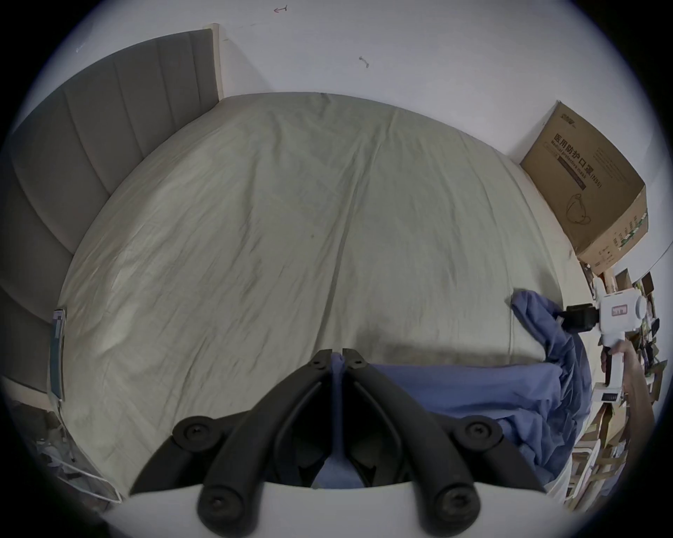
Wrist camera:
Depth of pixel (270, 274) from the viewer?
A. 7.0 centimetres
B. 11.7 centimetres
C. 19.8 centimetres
C. 19.8 centimetres
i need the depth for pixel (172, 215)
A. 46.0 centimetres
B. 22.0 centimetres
B. 22.0 centimetres
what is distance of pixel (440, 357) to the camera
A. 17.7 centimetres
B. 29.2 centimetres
A. 17.7 centimetres
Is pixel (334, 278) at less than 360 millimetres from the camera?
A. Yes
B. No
A. Yes
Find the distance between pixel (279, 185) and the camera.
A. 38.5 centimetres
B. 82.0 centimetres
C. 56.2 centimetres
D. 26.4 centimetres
D. 26.4 centimetres
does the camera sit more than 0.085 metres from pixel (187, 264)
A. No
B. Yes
B. Yes
